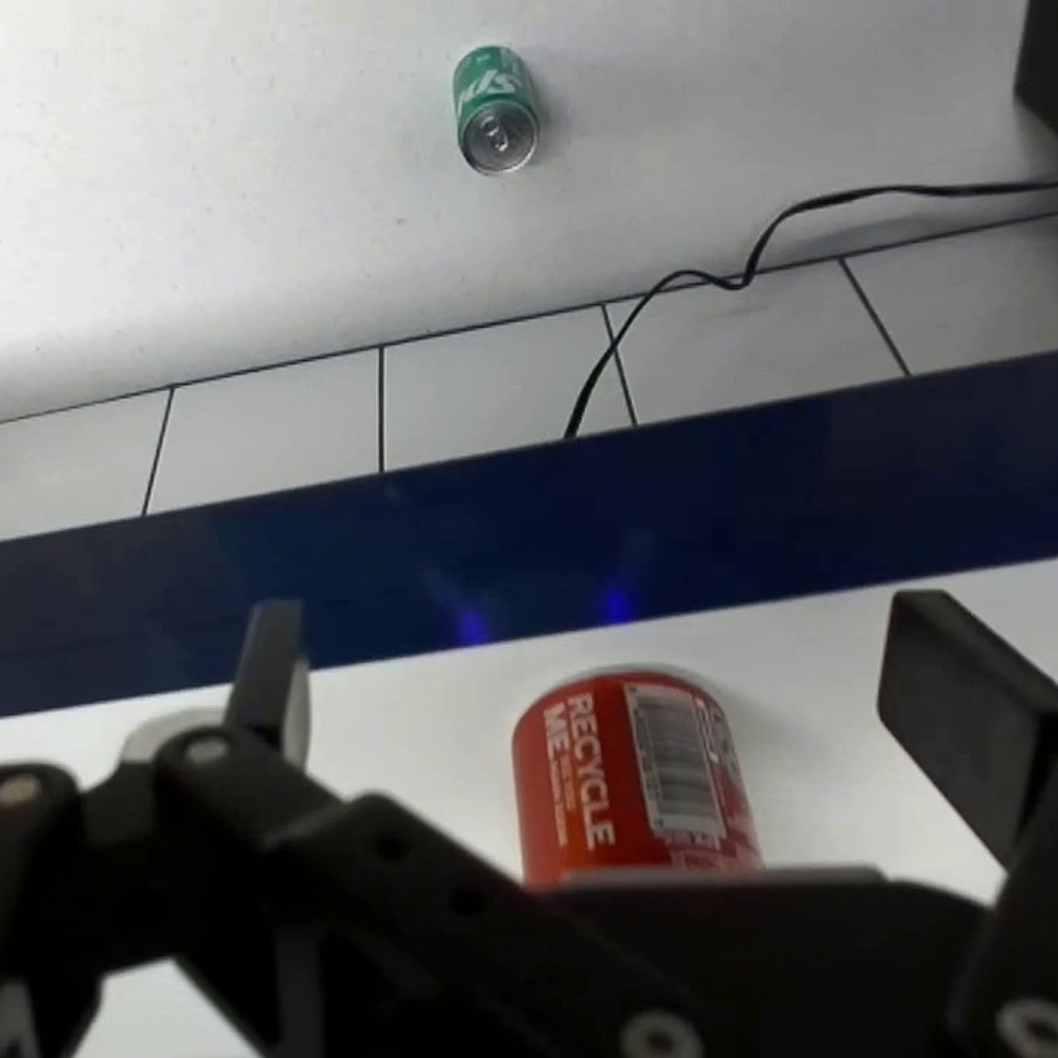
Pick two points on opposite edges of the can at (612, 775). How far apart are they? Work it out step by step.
Physical span: about 5.3 cm
Edges: (515, 785), (737, 764)
Apparent span = sqrt((737 - 515)^2 + (785 - 764)^2) = 223 px
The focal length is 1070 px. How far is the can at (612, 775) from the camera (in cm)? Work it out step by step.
Depth = focal length * physical span / apparent span = 1070 * 5.3 / 223 = 25.4 cm
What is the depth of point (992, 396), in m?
0.29
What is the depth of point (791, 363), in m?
0.85
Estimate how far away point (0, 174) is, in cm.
86.7
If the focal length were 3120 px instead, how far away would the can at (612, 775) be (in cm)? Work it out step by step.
Depth = focal length * physical span / apparent span = 3120 * 5.3 / 223 = 74.2 cm
